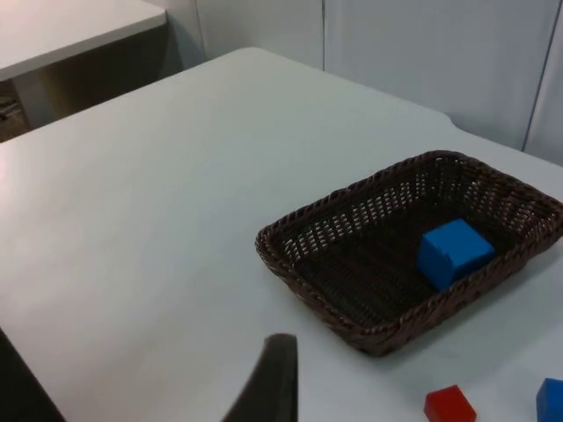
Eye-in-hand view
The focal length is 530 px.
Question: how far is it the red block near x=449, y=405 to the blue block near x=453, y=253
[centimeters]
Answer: Roughly 14.8 centimeters.

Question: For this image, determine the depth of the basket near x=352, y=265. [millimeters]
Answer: Maybe 594 millimeters.

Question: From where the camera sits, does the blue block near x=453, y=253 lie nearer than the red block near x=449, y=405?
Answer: Nope.

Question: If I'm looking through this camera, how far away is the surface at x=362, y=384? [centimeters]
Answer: Somewhere near 49.1 centimeters.

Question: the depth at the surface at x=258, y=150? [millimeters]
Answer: Roughly 815 millimeters.

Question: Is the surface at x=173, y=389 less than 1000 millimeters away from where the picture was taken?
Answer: Yep.

